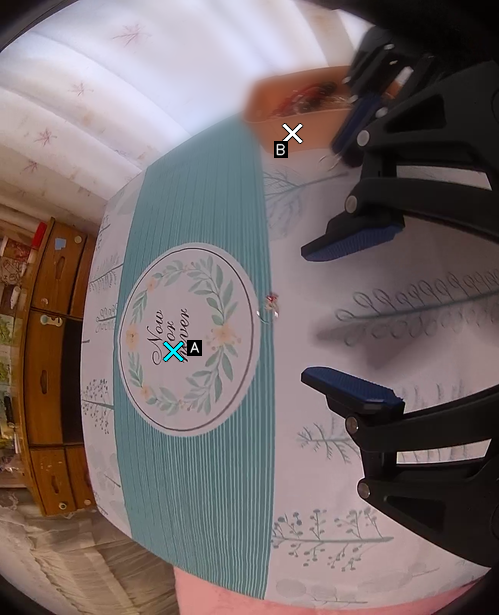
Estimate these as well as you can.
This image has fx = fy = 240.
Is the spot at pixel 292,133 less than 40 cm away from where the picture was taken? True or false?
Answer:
true
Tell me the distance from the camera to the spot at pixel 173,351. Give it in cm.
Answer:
23.1 cm
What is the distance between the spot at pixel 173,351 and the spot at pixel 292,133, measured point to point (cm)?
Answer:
25.1 cm
